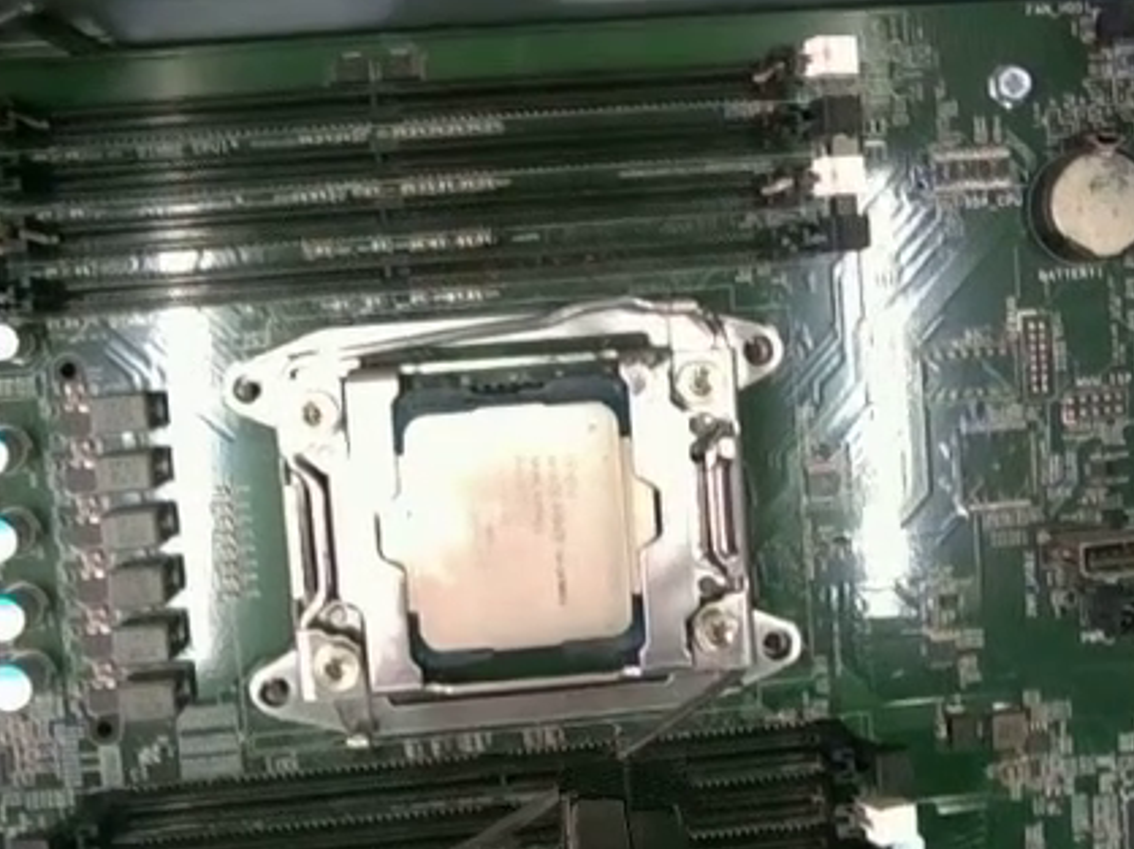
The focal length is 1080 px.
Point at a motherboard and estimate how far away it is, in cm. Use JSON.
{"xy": [248, 457], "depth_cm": 19.9}
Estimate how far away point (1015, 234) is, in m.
0.208
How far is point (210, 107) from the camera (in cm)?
19.5
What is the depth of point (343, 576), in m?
0.196
